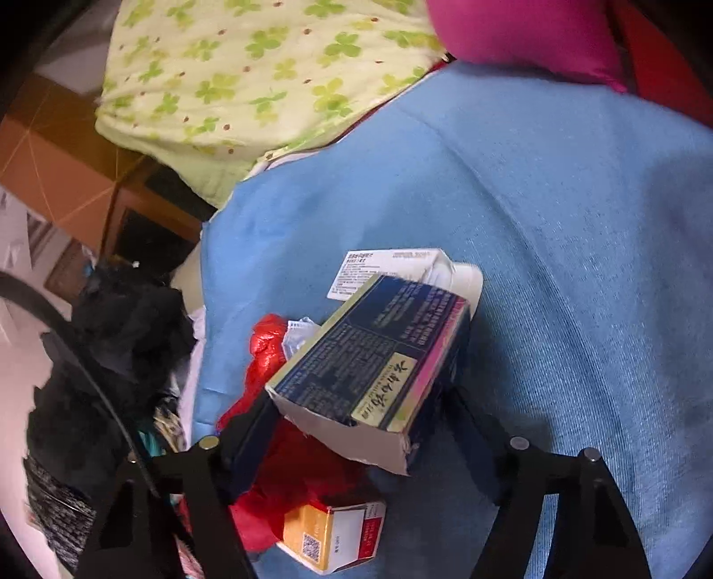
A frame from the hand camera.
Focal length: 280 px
Need depth of the red bag from the camera. I need it in cm. If it isn't there, say "n/a".

23.2 centimeters

Tell me the distance from the viewpoint to the spot at pixel [301, 158]. I need it in cm.

48.5 centimeters

Where in the image do you see an orange box, and how far from the camera (in cm)? If it isn't there, say "n/a".

[330, 539], 10.7 centimeters

Where in the image do you see a white box, and how far from the camera (in cm)? If it isn't there, say "n/a".

[400, 267], 17.8 centimeters

